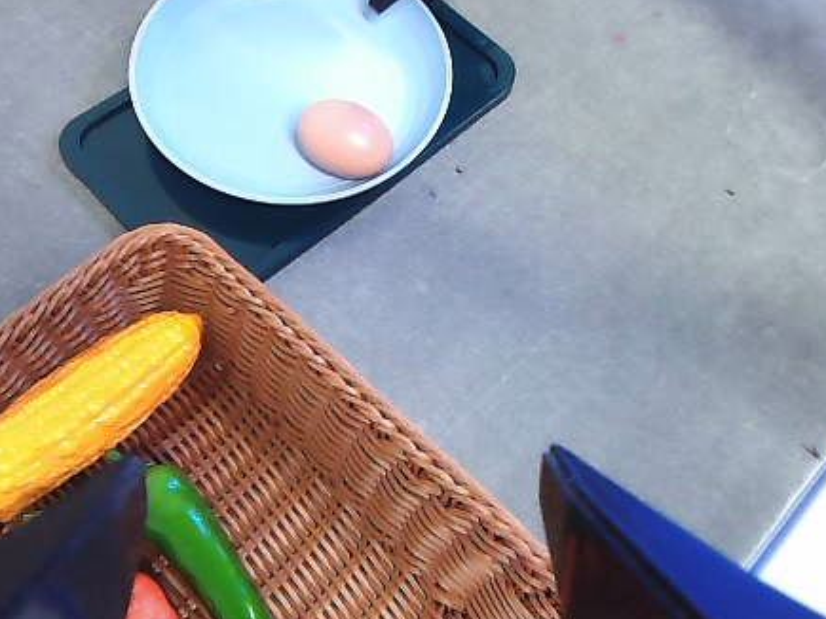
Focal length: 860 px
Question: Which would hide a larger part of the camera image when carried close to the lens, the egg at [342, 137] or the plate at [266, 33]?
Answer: The plate.

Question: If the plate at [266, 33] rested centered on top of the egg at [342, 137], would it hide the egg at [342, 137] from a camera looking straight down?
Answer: Yes.

